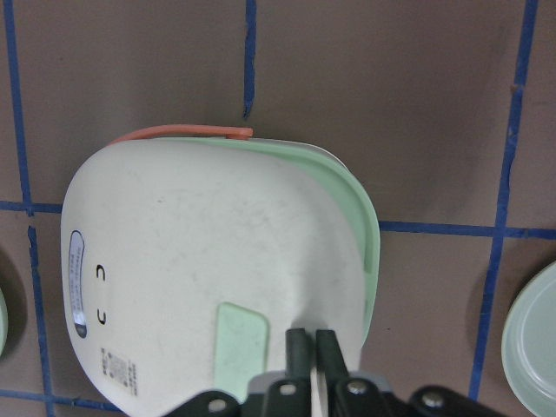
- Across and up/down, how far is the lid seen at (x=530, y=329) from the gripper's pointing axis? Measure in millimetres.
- The sideways and vertical offset from the gripper's axis to the lid seen at (x=530, y=329) is 253 mm to the right and 95 mm down.
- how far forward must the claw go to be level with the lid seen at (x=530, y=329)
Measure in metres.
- 0.256 m from the fingertips.
